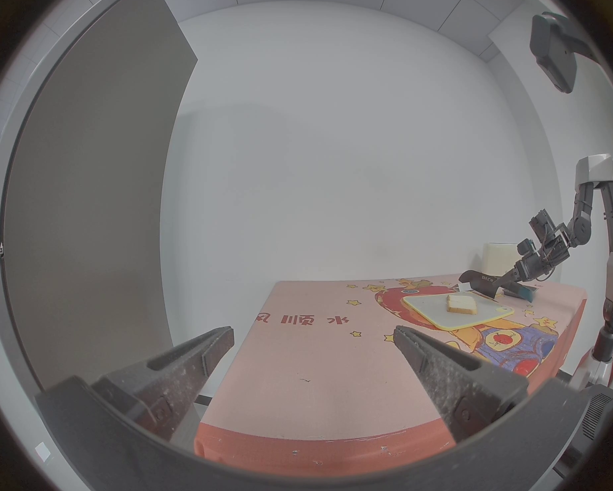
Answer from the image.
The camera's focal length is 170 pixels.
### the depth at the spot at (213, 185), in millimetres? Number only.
643

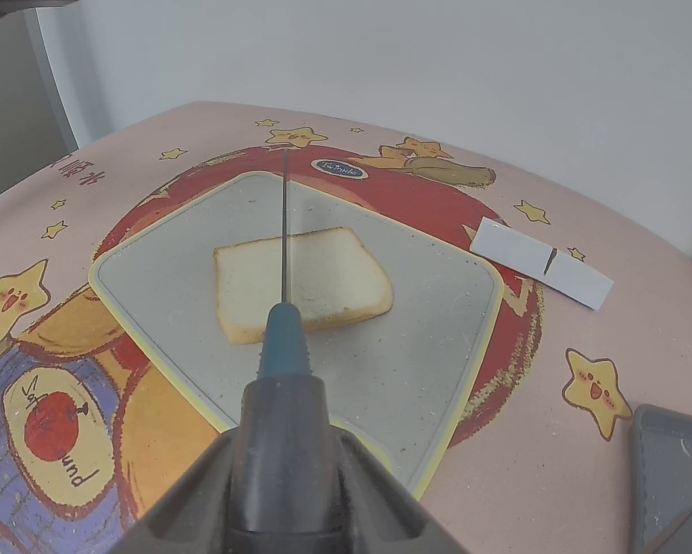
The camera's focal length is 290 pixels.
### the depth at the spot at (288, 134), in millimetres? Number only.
383

